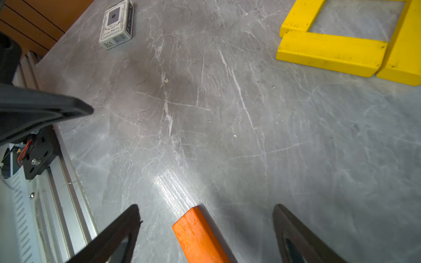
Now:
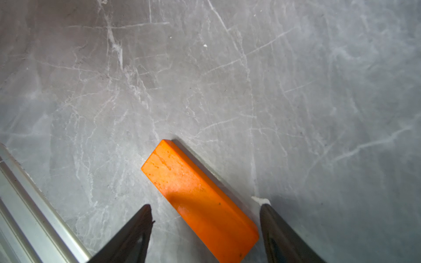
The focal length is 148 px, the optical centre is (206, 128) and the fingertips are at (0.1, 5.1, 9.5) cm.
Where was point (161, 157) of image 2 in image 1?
[188, 222]
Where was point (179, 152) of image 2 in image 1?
[203, 221]
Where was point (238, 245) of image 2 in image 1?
out of view
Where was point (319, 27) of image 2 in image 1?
[328, 147]
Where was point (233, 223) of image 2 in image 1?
out of view
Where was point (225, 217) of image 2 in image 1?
out of view
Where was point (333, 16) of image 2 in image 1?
[341, 141]
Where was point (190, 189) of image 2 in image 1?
[207, 258]
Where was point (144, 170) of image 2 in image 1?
[174, 228]
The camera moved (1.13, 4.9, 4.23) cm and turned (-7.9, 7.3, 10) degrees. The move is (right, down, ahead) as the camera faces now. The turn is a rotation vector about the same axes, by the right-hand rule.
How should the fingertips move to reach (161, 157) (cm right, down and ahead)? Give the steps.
Match in image 1: (188, 222)
Lens distortion: small, but non-square pixels can throw off triangulation
Depth ≈ 11.1 cm
Right of the camera ≈ -3.4 cm
Down from the camera ≈ 2.0 cm
Offset = (right, down, depth) − fingertips = (-3.4, 2.0, 11.1) − (0.1, 5.1, 9.5) = (-3.5, -3.1, 1.6) cm
Between the fingers? no
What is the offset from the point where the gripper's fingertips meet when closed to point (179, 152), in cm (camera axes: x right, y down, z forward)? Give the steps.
Match in image 1: (203, 221)
Lens distortion: small, but non-square pixels can throw off triangulation
Depth ≈ 11.4 cm
Right of the camera ≈ -2.1 cm
Down from the camera ≈ 1.7 cm
Offset = (right, down, depth) − fingertips = (-2.1, 1.7, 11.4) − (0.1, 5.1, 9.5) = (-2.2, -3.4, 1.9) cm
Between the fingers? no
